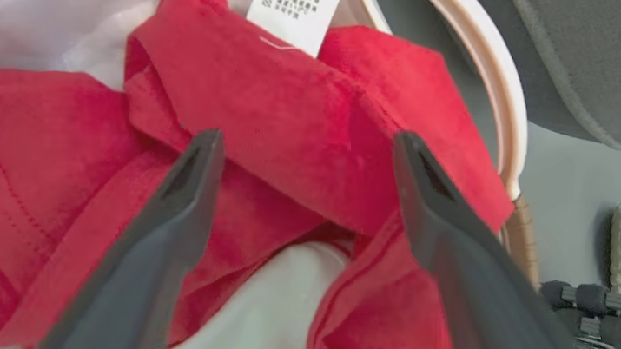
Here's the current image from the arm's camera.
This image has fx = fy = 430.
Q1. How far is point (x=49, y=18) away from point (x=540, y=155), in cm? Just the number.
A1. 55.1

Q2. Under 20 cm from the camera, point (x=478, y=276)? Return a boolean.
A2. true

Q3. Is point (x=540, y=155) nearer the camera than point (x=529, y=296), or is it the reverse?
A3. point (x=529, y=296)

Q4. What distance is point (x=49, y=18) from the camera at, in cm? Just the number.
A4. 16.5

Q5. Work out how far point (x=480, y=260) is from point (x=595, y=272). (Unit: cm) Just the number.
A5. 63.5

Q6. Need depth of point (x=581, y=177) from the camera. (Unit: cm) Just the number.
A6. 59.8

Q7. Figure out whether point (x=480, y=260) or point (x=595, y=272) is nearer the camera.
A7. point (x=480, y=260)

